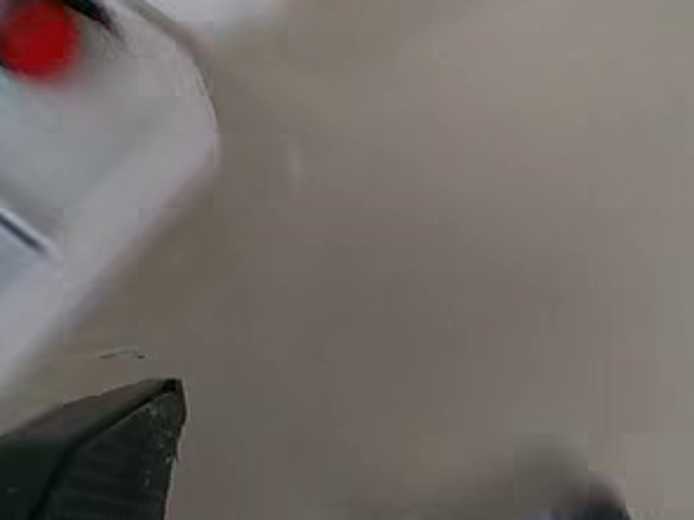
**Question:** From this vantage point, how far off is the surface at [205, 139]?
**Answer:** 194 millimetres

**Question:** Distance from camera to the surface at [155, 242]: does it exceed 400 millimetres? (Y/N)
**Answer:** N

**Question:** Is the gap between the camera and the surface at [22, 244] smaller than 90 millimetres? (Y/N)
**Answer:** N

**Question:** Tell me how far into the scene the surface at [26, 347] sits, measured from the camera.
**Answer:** 179 millimetres

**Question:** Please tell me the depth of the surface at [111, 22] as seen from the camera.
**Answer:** 202 millimetres

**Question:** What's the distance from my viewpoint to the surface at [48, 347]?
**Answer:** 180 millimetres

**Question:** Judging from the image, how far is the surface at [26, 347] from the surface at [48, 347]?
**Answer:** 4 millimetres

